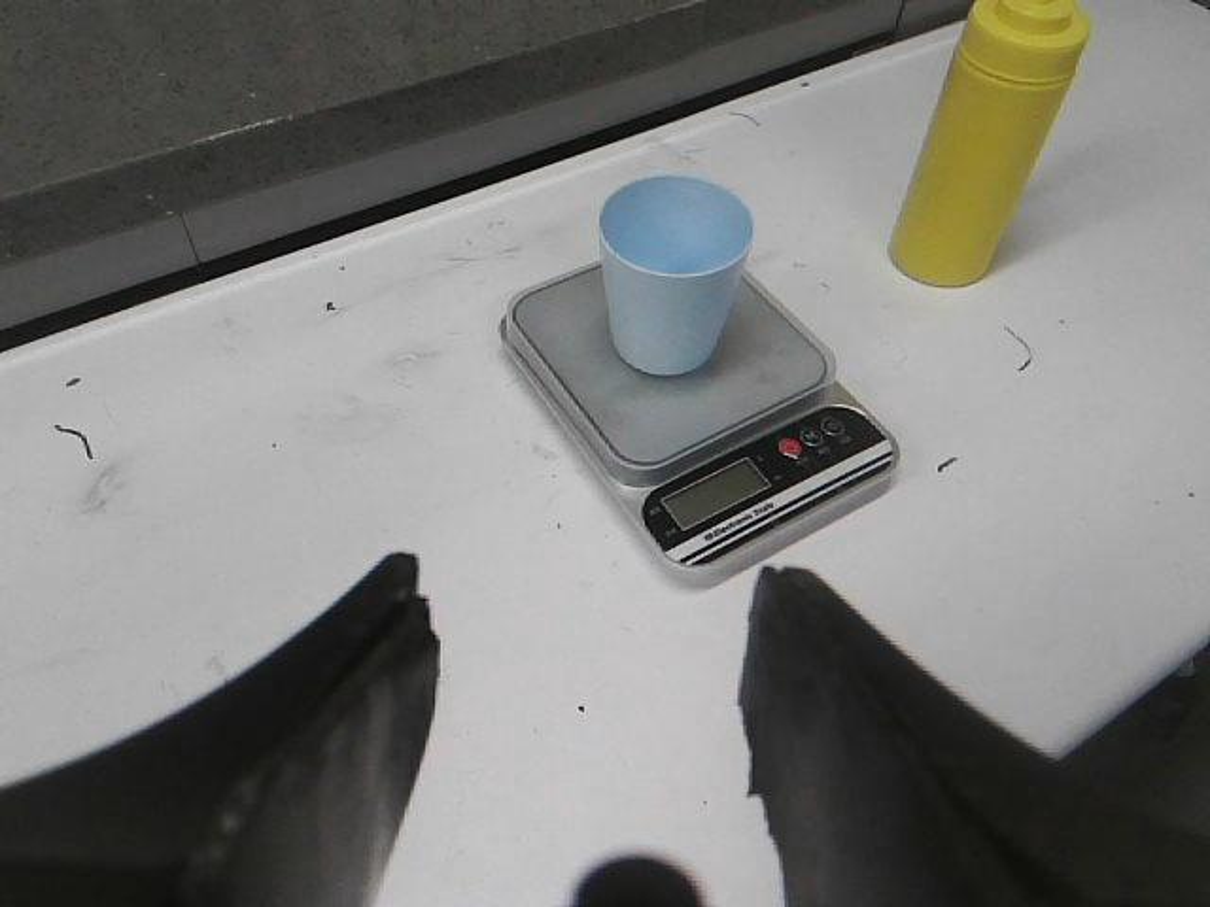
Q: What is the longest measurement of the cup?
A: 0.099 meters.
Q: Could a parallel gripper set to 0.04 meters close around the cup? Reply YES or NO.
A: NO.
